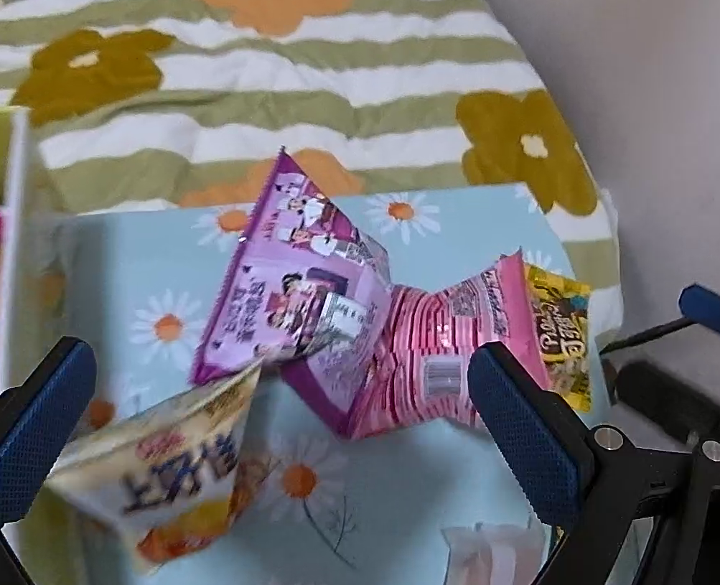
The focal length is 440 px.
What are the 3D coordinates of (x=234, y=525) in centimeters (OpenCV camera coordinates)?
(-6.9, 14.6, 23.5)

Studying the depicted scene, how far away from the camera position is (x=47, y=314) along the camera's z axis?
0.201 metres

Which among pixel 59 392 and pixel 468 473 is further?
pixel 468 473

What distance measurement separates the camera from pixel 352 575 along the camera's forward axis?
0.238 m

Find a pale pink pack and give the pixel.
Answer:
(492, 583)

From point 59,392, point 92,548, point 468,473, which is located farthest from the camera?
point 468,473

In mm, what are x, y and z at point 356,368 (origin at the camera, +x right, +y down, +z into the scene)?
(-1, 43, 247)

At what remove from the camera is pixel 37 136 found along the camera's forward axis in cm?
44.8

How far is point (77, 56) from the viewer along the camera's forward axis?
0.493 meters

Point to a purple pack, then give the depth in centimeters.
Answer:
[291, 287], 23.0 centimeters

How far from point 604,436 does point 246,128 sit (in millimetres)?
573

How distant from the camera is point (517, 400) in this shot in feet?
0.308

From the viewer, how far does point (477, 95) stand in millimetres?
659

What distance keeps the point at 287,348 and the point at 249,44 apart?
560 millimetres

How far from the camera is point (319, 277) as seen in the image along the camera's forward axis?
232 millimetres

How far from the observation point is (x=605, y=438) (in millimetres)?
77

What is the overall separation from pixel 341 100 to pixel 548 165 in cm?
34.0

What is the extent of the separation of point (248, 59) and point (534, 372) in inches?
22.56

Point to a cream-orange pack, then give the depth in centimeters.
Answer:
(178, 481), 17.1 centimeters

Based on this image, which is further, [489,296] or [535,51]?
[535,51]
